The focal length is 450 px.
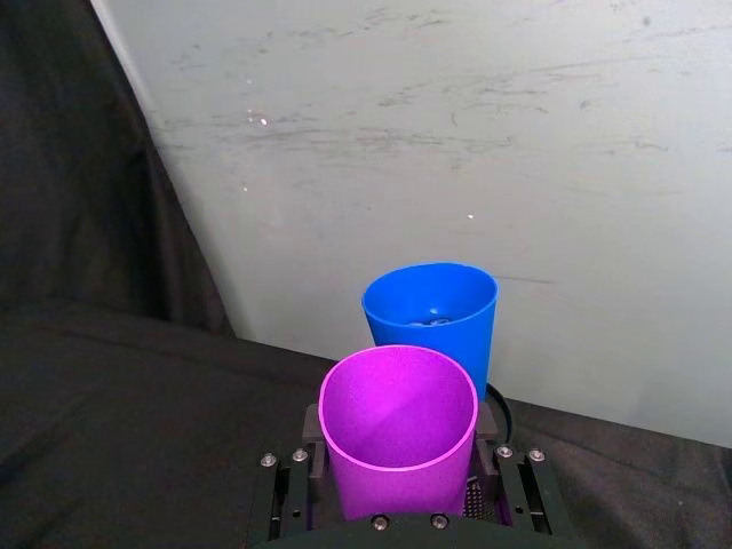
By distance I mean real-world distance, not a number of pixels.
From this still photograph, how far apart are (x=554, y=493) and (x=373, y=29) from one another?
21.62 inches

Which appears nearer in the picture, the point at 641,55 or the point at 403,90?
the point at 641,55

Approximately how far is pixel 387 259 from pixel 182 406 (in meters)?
0.382

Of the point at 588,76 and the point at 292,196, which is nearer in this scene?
the point at 588,76

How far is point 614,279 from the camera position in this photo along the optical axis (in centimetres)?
55.0

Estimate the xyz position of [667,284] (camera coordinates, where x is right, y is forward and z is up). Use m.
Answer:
(0.353, 0.522, -0.011)

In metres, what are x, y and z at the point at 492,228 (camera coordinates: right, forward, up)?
(0.168, 0.596, 0.062)

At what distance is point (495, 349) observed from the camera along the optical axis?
0.705m

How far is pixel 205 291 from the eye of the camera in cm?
87.6

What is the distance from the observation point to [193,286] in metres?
0.878

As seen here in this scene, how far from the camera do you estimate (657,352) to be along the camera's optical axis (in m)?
0.573

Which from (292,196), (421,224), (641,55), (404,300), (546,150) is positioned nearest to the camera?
(404,300)

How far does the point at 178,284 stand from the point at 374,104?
0.539m

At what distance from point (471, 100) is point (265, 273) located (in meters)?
0.525

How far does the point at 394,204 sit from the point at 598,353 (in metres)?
0.352

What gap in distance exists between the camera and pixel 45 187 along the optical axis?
67.1cm

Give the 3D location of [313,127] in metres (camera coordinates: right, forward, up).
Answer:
(-0.074, 0.654, 0.215)

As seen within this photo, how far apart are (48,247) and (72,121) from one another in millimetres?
199

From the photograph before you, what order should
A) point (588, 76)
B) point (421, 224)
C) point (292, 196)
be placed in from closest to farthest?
point (588, 76) < point (421, 224) < point (292, 196)

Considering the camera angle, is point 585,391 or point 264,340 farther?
point 264,340

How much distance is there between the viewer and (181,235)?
83.4 cm

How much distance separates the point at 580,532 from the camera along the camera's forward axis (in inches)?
10.83

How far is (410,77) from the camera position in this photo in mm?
546
